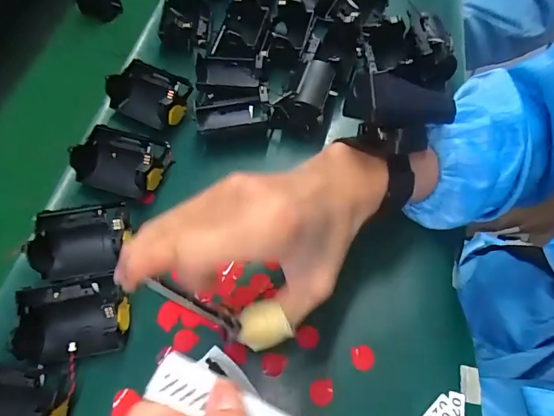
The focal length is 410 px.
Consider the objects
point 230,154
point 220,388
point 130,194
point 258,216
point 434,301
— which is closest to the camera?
point 220,388

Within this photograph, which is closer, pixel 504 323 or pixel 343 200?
pixel 343 200

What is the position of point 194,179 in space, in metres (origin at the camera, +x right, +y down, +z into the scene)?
(-0.079, -0.027, 0.389)

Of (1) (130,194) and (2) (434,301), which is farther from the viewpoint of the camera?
(1) (130,194)

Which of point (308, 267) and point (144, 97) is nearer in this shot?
point (308, 267)

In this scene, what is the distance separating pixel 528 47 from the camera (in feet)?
2.872

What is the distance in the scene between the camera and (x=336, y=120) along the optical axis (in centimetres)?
39.5

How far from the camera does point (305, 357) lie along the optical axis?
287 mm

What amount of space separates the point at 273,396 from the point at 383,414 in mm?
72

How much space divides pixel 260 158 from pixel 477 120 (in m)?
0.196

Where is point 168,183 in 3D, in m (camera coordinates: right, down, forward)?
(-0.100, -0.022, 0.376)

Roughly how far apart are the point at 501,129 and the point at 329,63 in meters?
0.167

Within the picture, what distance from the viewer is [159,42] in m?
0.458

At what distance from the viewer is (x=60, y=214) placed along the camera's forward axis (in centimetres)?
32.6

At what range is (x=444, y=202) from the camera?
0.971 feet

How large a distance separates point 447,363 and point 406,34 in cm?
32.8

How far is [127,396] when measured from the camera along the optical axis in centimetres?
27.9

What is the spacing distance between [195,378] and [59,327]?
18.1 cm

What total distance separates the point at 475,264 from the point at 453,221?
0.828ft

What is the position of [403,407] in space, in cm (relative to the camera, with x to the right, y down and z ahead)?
(8.3, 13.2, 26.8)

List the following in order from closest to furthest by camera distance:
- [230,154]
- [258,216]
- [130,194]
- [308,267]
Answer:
[258,216] < [308,267] < [130,194] < [230,154]

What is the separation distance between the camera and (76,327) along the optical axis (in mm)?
295

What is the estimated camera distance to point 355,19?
1.370ft
